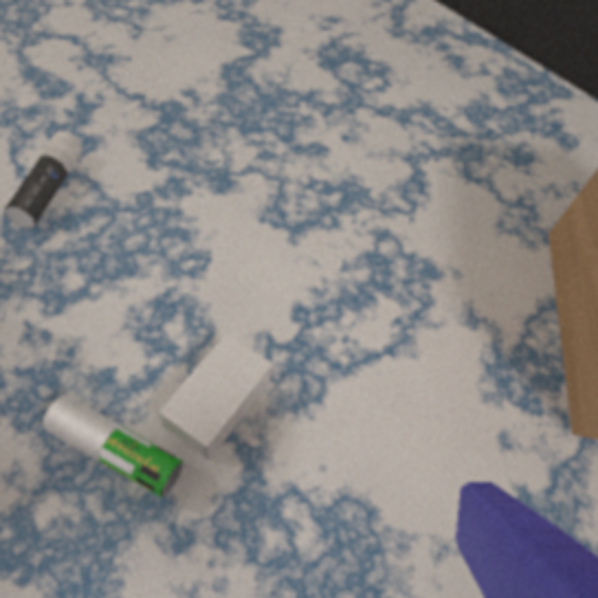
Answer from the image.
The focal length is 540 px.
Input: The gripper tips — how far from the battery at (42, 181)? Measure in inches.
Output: 7.4 inches
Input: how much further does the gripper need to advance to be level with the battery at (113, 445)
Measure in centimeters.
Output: 6.7 centimeters
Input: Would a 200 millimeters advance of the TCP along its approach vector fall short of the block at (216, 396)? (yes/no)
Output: no
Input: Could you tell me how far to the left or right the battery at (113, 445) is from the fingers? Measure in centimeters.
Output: 3.9 centimeters left
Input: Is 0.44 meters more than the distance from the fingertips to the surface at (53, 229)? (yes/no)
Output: yes
